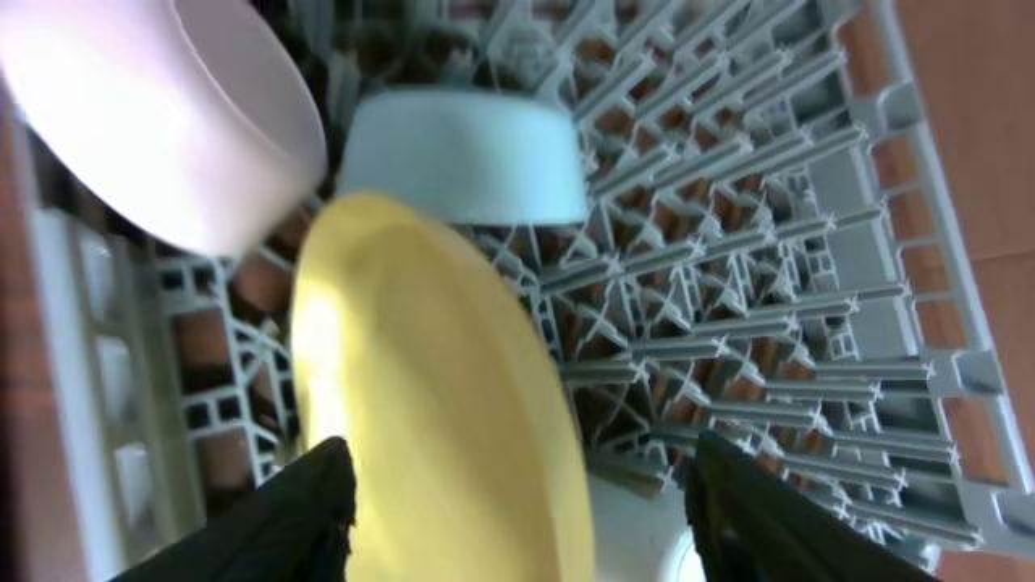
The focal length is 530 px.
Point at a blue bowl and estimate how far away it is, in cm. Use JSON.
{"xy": [461, 160], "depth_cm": 19.9}
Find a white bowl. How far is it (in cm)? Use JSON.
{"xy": [154, 120], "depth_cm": 16.2}
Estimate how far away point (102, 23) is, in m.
0.155
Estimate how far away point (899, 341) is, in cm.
38.2
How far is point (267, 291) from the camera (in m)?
0.272
